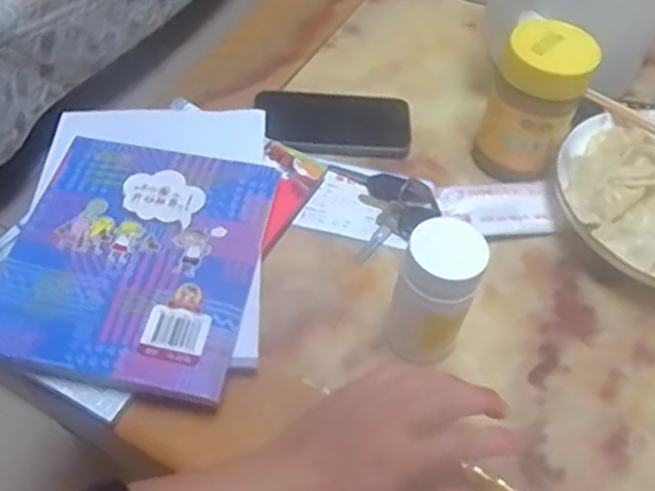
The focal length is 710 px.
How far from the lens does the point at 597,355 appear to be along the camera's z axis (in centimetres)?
53.6

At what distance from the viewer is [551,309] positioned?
0.556 m

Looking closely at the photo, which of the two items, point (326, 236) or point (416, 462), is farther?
point (326, 236)

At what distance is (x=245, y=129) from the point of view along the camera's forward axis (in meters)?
0.622

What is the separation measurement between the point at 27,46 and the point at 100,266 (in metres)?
0.663

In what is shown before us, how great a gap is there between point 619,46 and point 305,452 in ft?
1.645

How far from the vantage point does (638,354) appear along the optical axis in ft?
1.769

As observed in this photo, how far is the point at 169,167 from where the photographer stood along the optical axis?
574 millimetres

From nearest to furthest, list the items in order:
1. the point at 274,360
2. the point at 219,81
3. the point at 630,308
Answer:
the point at 274,360 < the point at 630,308 < the point at 219,81

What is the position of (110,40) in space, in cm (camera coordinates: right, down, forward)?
(-36.7, -34.5, 118.2)

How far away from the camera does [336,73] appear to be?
2.346 feet

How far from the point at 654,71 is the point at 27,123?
858 millimetres

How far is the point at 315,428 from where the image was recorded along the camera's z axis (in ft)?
1.382

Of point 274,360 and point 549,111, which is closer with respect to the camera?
point 274,360

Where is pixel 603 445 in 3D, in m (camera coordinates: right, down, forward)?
(0.187, 0.136, 0.492)

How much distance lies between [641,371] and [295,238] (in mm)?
278

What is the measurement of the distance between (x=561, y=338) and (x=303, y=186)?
0.237m

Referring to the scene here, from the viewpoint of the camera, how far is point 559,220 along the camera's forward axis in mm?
610

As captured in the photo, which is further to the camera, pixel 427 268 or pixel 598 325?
pixel 598 325

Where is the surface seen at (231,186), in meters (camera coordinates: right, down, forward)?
(-0.077, -0.047, 0.562)

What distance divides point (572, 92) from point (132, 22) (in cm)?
88.3

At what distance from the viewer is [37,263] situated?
50.1 centimetres

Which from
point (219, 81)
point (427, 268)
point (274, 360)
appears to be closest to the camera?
point (427, 268)
